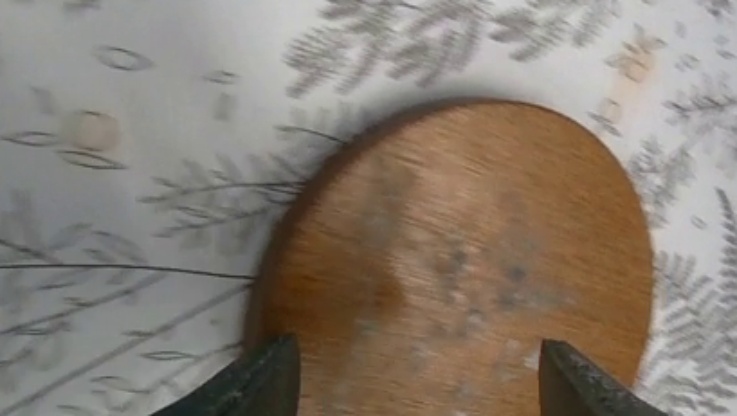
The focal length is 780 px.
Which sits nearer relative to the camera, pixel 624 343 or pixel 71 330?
pixel 71 330

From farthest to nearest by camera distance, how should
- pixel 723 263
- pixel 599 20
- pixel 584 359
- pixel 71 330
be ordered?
pixel 723 263 → pixel 599 20 → pixel 71 330 → pixel 584 359

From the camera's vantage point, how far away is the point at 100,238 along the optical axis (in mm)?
146

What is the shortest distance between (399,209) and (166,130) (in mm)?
47

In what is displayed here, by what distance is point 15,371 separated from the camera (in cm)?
14.4

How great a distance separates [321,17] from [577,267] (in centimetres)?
8.2

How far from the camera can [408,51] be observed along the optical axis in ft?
0.549

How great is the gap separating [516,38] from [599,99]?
0.099ft

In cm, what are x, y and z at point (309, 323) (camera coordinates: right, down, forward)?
(-1.2, 2.3, 15.6)

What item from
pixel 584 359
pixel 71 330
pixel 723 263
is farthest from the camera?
pixel 723 263

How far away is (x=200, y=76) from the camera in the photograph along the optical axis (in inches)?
5.88

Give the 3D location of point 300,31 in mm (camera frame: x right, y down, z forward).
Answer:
(-13, -34, 156)

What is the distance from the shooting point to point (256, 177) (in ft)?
0.516

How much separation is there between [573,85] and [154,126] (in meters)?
0.100

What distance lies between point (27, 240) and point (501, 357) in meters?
0.101

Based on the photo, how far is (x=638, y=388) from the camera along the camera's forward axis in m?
0.219

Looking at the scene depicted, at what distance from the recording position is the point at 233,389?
0.363ft

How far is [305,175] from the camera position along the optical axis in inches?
6.37

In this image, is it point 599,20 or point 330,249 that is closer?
point 330,249

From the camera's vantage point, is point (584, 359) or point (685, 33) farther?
point (685, 33)

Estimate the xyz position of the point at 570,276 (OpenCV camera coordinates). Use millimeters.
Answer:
(48, 16, 180)

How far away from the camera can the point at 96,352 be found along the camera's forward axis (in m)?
0.149

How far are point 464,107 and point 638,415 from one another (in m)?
0.082
